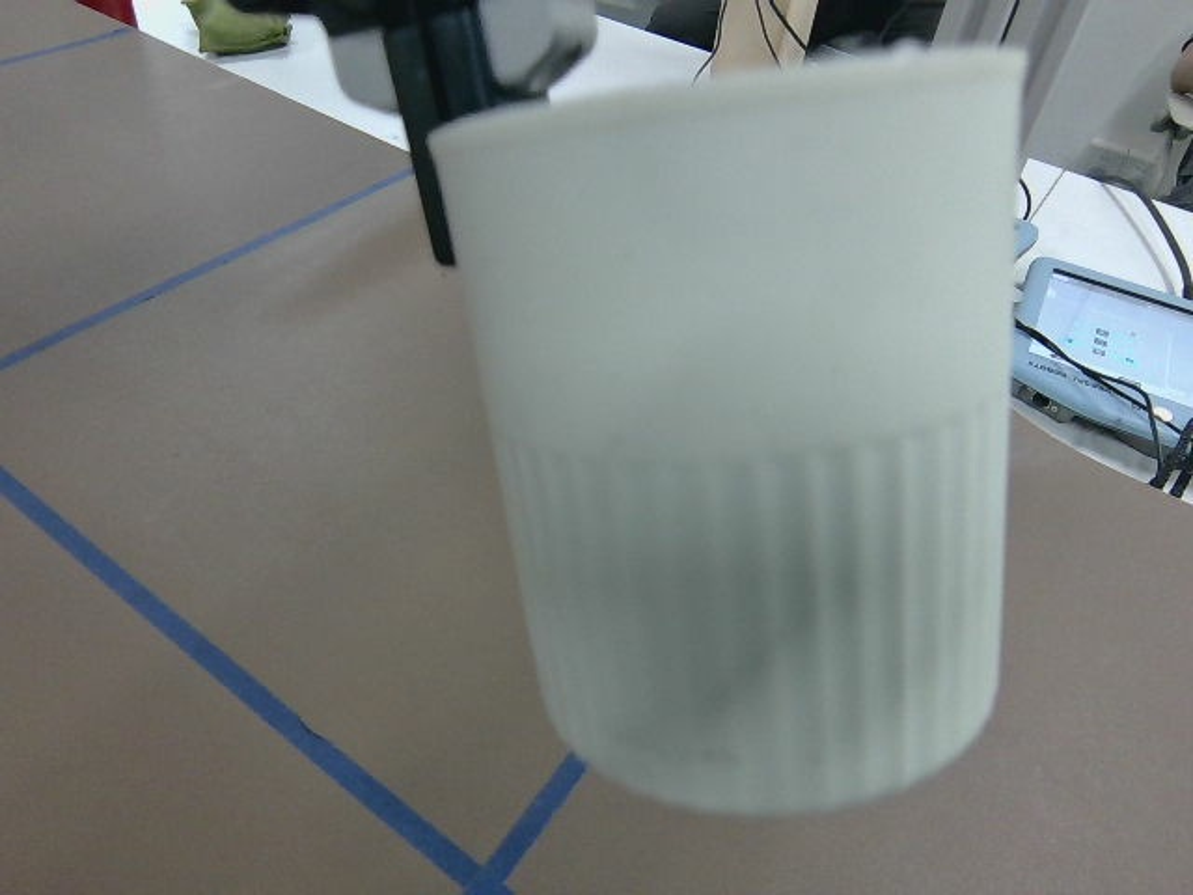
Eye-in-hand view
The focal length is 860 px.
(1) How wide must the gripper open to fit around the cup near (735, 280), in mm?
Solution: 95 mm.
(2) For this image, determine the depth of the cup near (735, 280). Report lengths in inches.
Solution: 5.2 in.
